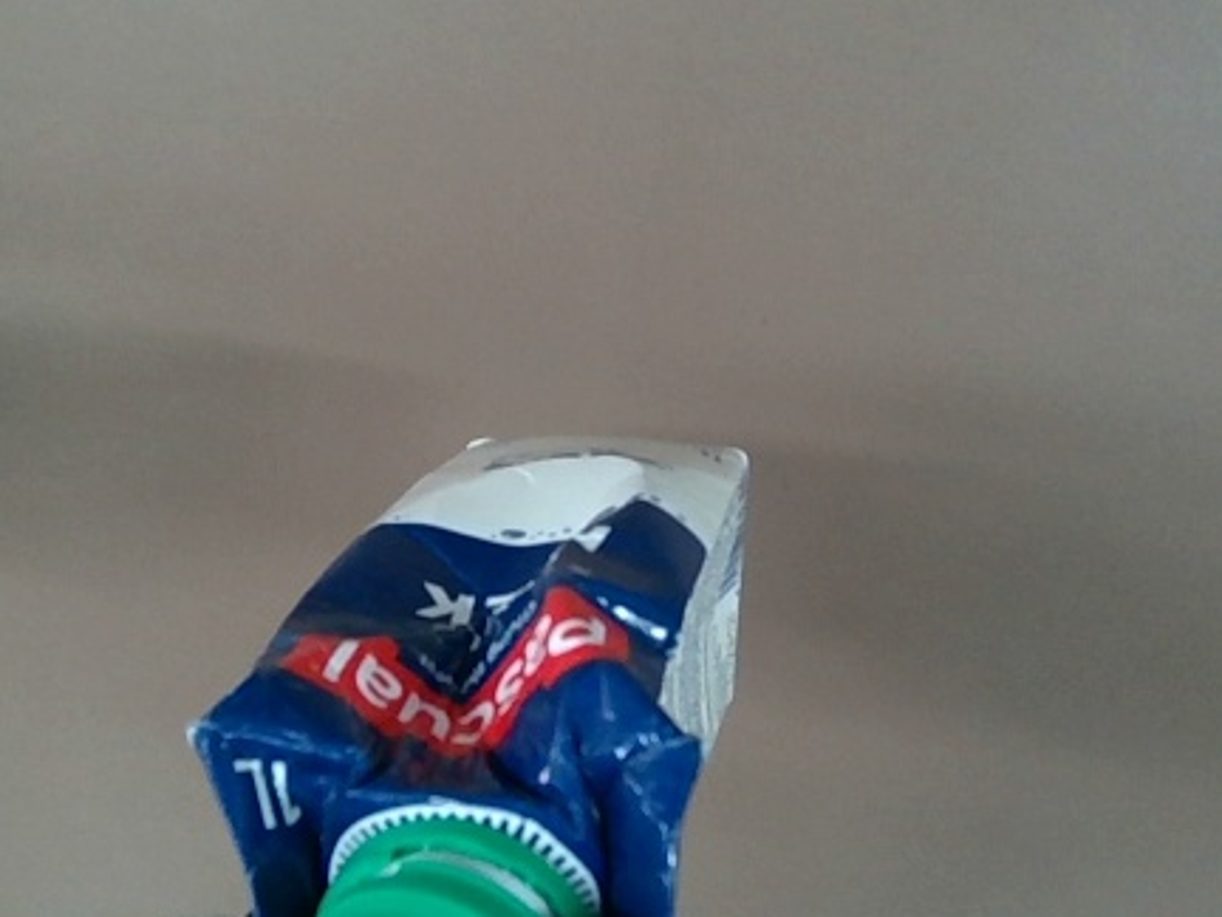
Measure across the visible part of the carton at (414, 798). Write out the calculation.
Real span: about 5.4 cm
Endpoints: (216, 798), (691, 798)
Span in pixels = 691 - 216 = 475 px
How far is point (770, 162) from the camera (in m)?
0.443
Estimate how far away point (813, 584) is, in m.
0.505
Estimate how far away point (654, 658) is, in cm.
14.2
